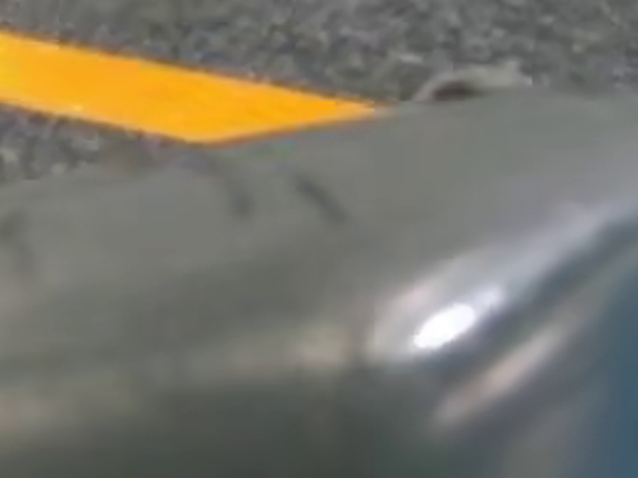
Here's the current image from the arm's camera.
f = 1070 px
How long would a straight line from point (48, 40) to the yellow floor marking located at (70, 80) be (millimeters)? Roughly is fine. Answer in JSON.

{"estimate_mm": 13}

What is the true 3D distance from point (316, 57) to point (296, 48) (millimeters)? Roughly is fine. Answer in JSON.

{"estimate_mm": 6}

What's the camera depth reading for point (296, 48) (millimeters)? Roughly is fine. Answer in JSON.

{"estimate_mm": 279}

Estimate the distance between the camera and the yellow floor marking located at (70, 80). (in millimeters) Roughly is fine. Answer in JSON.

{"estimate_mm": 284}

